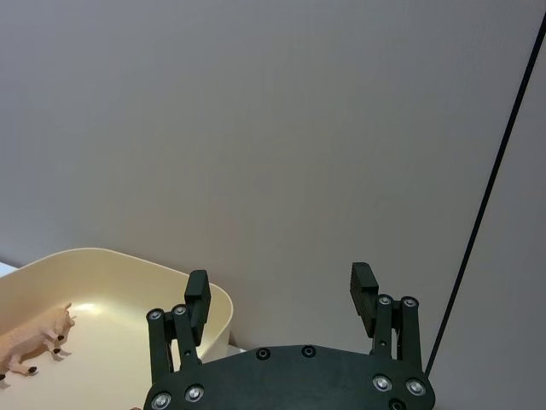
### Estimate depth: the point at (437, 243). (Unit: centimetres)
31.0 cm

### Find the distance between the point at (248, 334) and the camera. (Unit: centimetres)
40.6 cm

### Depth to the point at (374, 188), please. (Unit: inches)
12.4 in

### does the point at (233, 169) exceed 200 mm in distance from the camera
Yep

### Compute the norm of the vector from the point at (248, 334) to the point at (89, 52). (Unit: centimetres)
36.9 cm

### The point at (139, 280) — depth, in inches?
15.8 in

